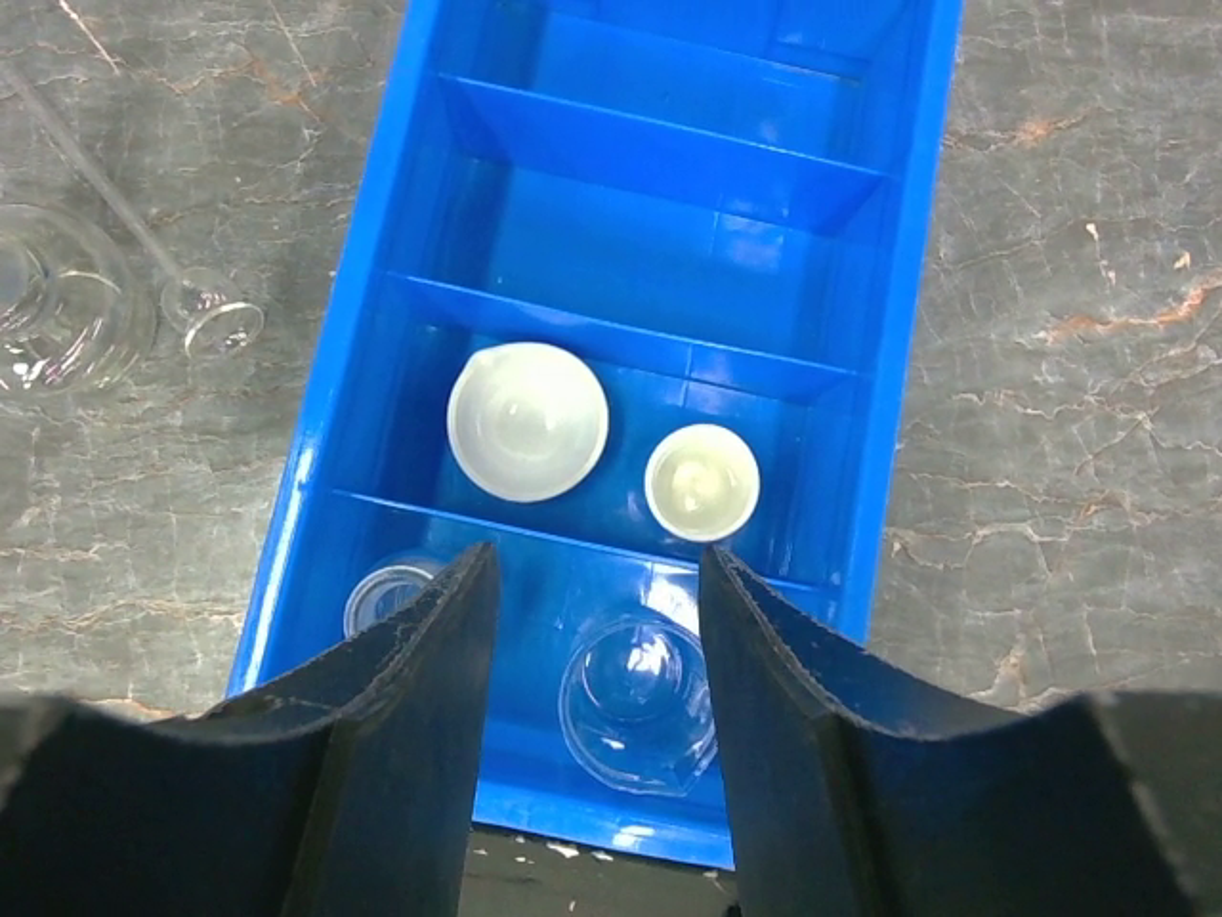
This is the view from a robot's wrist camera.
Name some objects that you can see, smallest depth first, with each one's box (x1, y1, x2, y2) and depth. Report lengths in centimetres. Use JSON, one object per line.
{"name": "small white cup", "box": [645, 424, 760, 543], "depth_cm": 29.4}
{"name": "small white cup", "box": [447, 342, 609, 502], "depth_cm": 30.7}
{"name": "blue plastic organizer tray", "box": [229, 0, 960, 865], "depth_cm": 34.3}

